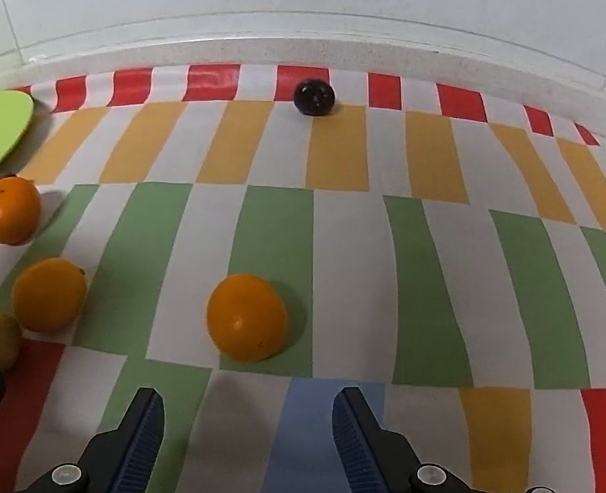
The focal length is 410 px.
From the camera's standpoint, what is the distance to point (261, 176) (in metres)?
0.239

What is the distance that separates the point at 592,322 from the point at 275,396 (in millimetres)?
173

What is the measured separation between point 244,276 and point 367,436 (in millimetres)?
84

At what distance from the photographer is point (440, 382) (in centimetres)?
15.4

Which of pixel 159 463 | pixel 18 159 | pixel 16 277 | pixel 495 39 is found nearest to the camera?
pixel 159 463

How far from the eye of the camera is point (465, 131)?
0.949 feet

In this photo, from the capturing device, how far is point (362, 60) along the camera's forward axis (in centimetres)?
31.2

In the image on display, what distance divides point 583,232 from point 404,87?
0.178 metres

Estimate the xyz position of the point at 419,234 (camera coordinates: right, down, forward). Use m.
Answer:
(0.062, -0.007, 0.211)

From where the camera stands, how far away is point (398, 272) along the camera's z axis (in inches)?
7.59

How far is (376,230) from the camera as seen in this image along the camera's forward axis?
212 millimetres

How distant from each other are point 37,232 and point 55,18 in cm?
23.2

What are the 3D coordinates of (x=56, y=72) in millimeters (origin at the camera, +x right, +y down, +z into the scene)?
(-226, -174, 308)

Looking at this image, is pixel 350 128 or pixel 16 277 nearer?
pixel 16 277

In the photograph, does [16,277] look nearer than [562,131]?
Yes

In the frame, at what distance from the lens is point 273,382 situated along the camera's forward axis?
152 millimetres

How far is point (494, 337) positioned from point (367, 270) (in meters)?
0.069

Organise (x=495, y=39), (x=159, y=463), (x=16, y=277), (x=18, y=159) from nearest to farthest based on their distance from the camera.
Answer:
(x=159, y=463), (x=16, y=277), (x=18, y=159), (x=495, y=39)

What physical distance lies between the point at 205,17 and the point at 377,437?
334 mm

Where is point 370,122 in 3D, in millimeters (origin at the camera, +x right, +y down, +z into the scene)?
(51, -92, 287)

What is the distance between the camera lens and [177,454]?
0.128 meters

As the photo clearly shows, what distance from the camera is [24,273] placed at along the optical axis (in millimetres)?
151

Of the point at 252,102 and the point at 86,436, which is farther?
the point at 252,102
